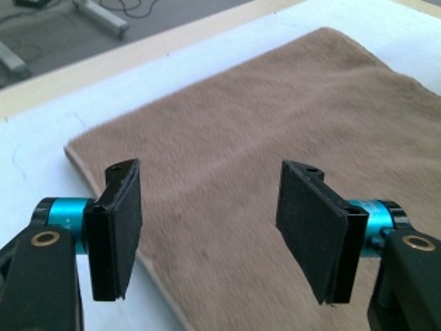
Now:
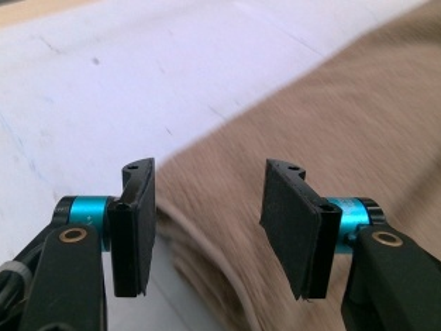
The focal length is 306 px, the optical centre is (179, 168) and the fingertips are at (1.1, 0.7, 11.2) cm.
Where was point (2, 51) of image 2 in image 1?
[41, 130]
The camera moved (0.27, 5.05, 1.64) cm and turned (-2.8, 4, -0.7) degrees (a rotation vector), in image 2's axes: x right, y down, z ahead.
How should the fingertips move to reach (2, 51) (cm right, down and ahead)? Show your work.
Same point in image 1: (41, 130)
Lens distortion: small
Corrected for the turn = (41, 130) rotated by (2.8, -4, 0.7) degrees = (14, 111)
Shift in y = 111 - 51 = 60 px
Pixels from centre = 111 - 168 = -57 px
Depth = (focal length * move down - pixels from centre * move ahead) / shift = (306 * 5.05 - (-57) * 1.64) / 60 = (1545.3 - (-93.48)) / 60 = 1638.78 / 60 = 27.3 cm
Right of the camera: about -16.0 cm
Down from the camera: about -10.5 cm
Offset = (right, down, depth) - fingertips = (-16.0, -10.5, 27.3) - (1.1, 0.7, 11.2) = (-17.1, -11.2, 16.1) cm
Is that point where the fingertips would close? no
